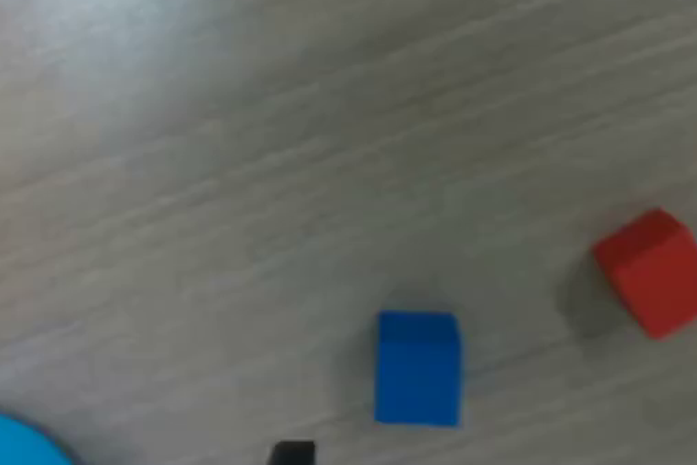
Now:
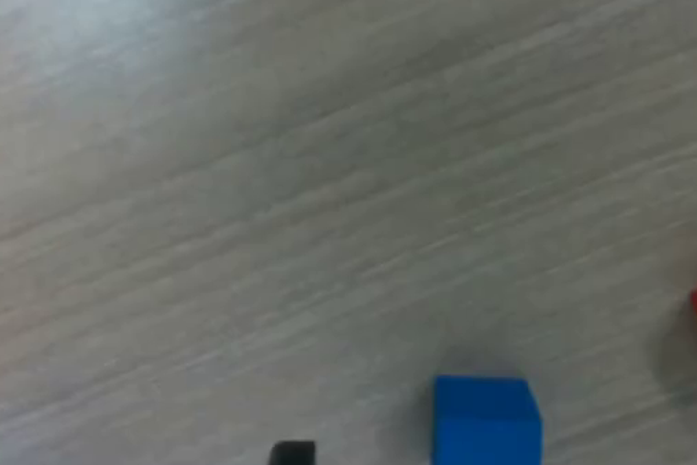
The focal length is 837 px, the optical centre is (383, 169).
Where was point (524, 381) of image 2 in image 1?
[451, 315]
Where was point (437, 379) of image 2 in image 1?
[381, 314]
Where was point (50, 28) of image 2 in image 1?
[55, 10]
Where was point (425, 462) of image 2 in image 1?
[369, 383]
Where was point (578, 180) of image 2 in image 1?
[500, 149]
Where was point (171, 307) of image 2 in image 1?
[156, 249]
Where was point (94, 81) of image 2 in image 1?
[92, 56]
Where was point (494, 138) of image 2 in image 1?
[430, 112]
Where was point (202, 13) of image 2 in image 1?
[185, 0]
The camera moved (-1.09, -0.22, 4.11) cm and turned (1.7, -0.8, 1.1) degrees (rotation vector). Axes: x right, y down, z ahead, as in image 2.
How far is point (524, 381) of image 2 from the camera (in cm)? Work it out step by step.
Same point in image 1: (451, 315)
Lens distortion: small
Corrected for the turn = (451, 315) rotated by (-1.7, 0.8, -1.1) degrees = (466, 339)
Disparity in x = 466 - 524 = -58 px
Pixels from centre = 466 - 383 = 83 px
Depth = (focal length * move right - pixels from centre * move ahead) / disparity = (837 * (-1.09) - 83 * 4.11) / (-58) = (-912.33 - 341.13) / (-58) = -1253.46 / (-58) = 21.6 cm
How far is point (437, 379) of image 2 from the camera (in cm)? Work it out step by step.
Same point in image 1: (381, 314)
Lens distortion: small
Corrected for the turn = (381, 314) rotated by (-1.7, 0.8, -1.1) degrees = (396, 340)
Disparity in x = 396 - 437 = -41 px
Pixels from centre = 396 - 383 = 13 px
Depth = (focal length * move right - pixels from centre * move ahead) / disparity = (837 * (-1.09) - 13 * 4.11) / (-41) = (-912.33 - 53.43) / (-41) = -965.76 / (-41) = 23.6 cm
